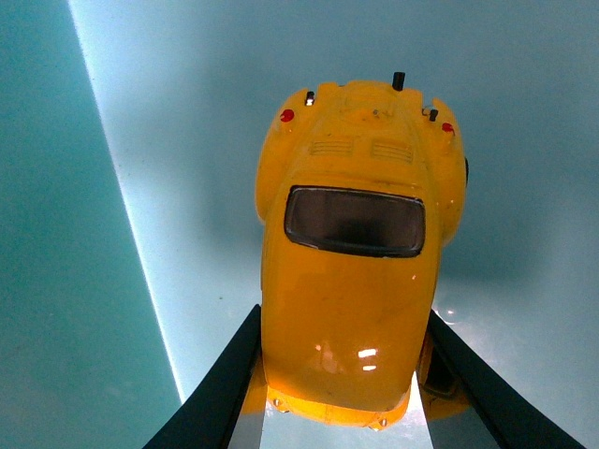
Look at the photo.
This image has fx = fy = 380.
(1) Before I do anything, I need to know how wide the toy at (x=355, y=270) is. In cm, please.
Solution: roughly 3.6 centimetres
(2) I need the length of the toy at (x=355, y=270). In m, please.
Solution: roughly 0.080 metres
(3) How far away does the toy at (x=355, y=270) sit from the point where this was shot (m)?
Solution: roughly 0.072 metres
